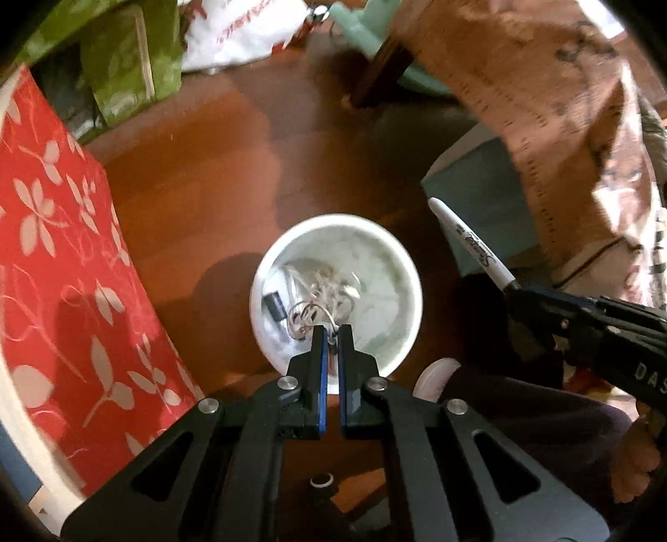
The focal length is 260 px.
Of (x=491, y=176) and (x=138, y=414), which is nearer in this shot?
(x=138, y=414)

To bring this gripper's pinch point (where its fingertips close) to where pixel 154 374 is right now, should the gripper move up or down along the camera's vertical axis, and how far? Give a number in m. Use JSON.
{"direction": "down", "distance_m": 0.086}

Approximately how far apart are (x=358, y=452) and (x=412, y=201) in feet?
1.746

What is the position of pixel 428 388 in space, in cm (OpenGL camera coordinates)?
(18.4, -23.3, -43.7)

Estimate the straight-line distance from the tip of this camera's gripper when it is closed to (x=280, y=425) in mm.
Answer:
70

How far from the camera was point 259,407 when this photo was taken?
6.6 centimetres

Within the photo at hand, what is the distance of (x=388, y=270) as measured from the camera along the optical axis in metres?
0.307

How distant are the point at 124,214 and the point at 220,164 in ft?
0.666

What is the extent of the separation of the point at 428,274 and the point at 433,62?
40.1 cm

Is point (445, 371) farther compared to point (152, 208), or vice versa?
point (445, 371)

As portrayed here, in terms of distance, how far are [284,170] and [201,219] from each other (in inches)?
6.86

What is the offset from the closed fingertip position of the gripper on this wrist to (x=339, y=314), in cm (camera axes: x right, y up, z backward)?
(1.0, -3.9, -27.9)

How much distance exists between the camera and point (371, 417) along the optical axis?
67 millimetres

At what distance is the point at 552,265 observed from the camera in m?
0.248

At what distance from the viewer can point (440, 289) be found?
515 mm

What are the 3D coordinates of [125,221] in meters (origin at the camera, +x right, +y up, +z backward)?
(-0.367, 0.084, -0.334)

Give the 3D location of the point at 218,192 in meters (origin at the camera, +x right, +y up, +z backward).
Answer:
(-0.200, 0.131, -0.397)

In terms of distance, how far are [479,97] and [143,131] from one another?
0.580m

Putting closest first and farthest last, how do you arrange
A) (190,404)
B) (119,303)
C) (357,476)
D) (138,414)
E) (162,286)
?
1. (138,414)
2. (119,303)
3. (190,404)
4. (162,286)
5. (357,476)

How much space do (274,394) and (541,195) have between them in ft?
1.050

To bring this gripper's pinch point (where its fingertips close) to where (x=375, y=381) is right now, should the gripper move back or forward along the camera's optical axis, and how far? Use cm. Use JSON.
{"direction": "back", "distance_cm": 5.2}

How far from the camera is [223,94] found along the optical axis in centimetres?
41.7

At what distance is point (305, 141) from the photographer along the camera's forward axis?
462 mm

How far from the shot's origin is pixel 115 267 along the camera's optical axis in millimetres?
250

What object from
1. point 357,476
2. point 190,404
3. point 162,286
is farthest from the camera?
point 357,476

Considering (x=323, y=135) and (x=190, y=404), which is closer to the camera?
(x=190, y=404)

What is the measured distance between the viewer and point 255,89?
44.2 centimetres
